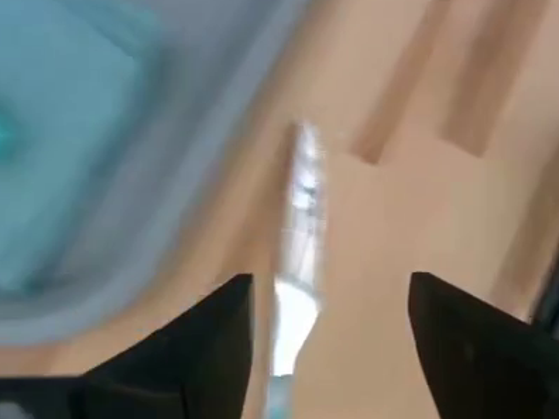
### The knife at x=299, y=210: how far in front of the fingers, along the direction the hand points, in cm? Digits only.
9.5

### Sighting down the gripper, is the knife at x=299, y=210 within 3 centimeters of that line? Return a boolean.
True

